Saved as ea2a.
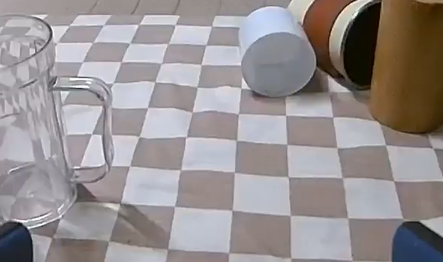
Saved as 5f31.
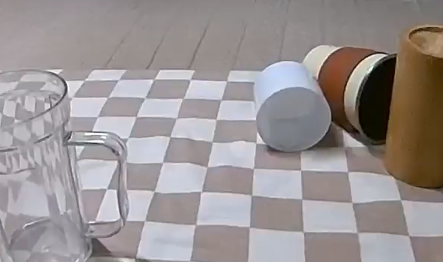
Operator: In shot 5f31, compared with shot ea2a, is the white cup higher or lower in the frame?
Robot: lower
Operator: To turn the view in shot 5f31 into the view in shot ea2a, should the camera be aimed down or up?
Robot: down
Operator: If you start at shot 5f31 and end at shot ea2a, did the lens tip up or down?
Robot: down
